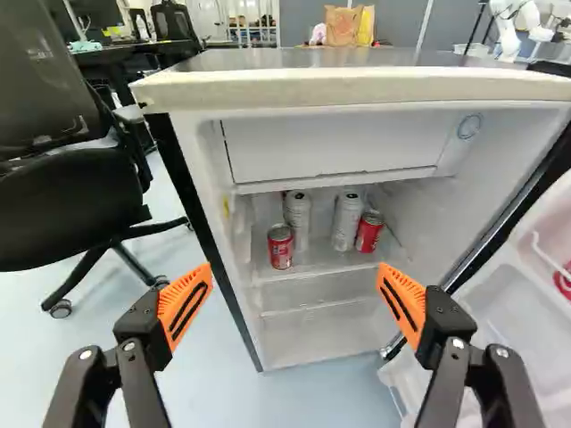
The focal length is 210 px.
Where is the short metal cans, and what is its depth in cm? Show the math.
Location: (279, 247)
Opposite edges: (268, 246), (293, 246)
Size in the image = 293 − 268 = 25 px
Real size ≈ 5.5 cm
Depth = focal length × real size / size in the image = 210 × 5.5 / 25 = 46.2 cm
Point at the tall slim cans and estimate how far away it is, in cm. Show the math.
Location: (347, 222)
Opposite edges: (335, 218), (358, 223)
Size in the image = √((358 − 335)² + (223 − 218)²) = 24 px
Real size ≈ 5.3 cm
Depth = focal length × real size / size in the image = 210 × 5.3 / 24 = 46.4 cm
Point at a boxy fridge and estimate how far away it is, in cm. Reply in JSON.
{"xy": [358, 86], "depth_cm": 17.8}
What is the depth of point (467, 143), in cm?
33.8
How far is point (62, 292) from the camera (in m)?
0.805
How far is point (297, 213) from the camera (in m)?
0.466
